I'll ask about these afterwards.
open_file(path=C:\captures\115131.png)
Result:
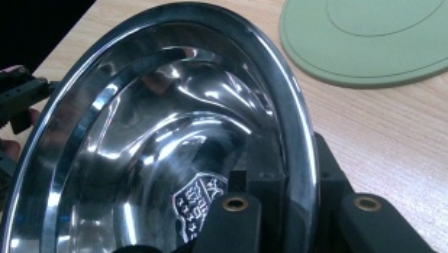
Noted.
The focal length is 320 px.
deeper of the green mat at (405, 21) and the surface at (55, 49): The surface at (55, 49)
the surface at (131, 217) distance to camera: 0.155 m
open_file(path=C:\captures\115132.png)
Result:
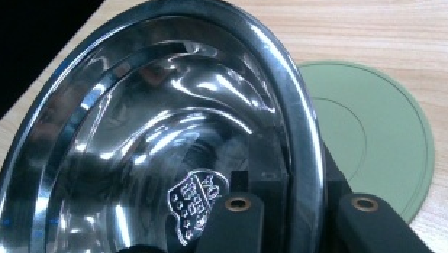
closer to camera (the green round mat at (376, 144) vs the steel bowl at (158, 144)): The steel bowl
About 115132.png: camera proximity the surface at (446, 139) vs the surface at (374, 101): The surface at (446, 139)
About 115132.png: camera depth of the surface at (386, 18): 0.248 m
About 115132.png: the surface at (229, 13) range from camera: 0.096 m
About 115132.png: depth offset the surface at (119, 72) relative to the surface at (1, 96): -0.464 m
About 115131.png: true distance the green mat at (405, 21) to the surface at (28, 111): 0.343 m
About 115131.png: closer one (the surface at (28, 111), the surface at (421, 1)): The surface at (421, 1)
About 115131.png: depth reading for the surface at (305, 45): 0.233 m
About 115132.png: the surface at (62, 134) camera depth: 0.150 m
